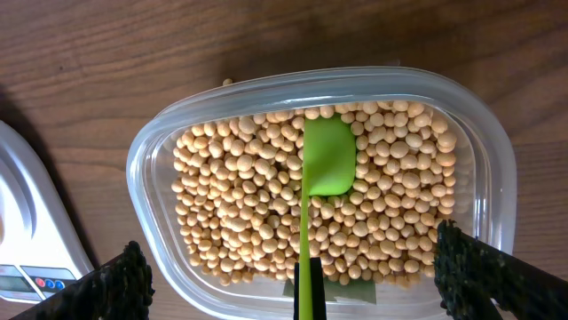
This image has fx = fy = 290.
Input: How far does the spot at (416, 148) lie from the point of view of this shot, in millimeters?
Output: 126
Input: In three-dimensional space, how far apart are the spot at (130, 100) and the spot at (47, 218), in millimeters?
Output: 139
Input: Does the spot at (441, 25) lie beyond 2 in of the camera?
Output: Yep
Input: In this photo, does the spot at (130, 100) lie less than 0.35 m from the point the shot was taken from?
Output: Yep
